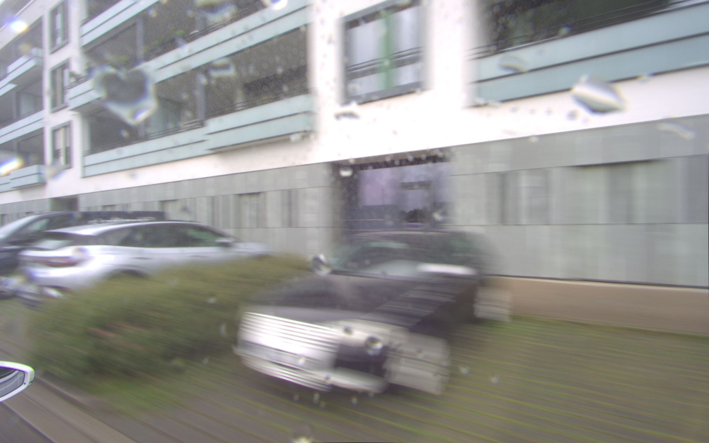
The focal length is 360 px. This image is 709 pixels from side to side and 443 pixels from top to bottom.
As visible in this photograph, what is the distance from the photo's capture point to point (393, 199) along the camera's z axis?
37.6ft

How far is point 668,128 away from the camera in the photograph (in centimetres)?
716

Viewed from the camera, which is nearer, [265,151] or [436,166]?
[436,166]

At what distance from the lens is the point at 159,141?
1677 centimetres

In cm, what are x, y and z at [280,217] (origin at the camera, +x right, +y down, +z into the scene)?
(-261, -37, 1265)

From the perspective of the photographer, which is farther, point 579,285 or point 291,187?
point 291,187

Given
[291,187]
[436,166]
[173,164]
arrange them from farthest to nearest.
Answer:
1. [173,164]
2. [291,187]
3. [436,166]

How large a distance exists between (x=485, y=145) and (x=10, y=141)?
3477 cm

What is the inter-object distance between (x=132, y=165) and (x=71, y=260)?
1501 centimetres

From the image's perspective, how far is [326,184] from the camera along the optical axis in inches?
457

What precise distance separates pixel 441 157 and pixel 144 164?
46.7ft

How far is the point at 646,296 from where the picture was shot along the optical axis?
6.56m

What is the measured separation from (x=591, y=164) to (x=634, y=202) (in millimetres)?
1124

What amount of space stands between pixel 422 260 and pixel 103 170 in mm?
21179

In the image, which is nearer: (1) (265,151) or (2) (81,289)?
(2) (81,289)

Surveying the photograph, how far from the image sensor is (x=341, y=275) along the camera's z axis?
3.99m

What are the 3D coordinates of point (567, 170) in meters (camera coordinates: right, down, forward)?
(4.71, -1.24, 8.06)

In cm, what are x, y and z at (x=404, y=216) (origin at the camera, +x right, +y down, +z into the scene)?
(154, -36, 1124)

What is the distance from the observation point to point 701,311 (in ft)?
18.2

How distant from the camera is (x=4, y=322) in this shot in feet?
20.0

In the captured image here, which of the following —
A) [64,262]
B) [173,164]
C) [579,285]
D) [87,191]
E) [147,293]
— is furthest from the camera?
[87,191]

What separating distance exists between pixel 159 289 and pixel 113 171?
18740mm

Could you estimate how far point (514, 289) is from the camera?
24.3 ft
